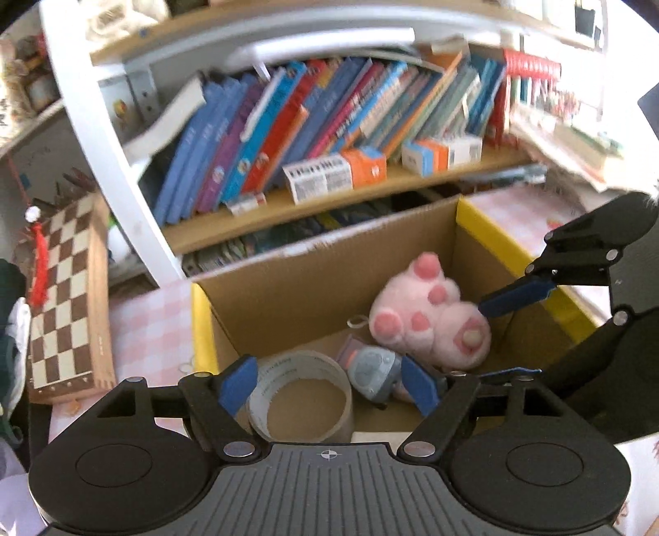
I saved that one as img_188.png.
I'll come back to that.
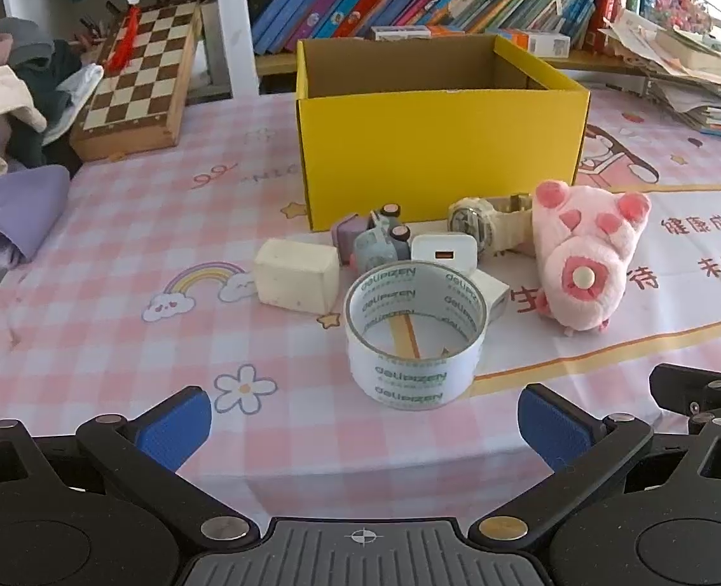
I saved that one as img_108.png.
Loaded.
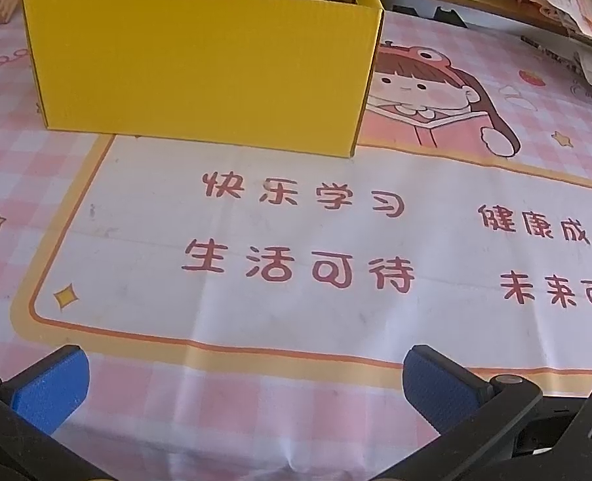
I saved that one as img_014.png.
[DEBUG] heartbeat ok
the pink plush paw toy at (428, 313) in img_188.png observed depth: 0.233 m.
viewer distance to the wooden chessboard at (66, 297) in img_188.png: 0.272 m.
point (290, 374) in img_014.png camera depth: 0.234 m.
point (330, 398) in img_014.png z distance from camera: 0.228 m.
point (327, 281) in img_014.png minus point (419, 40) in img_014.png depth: -0.276 m.
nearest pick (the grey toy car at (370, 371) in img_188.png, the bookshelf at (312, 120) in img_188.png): The grey toy car.
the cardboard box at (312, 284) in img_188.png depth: 0.248 m.
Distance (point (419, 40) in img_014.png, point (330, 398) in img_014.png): 0.475 m.
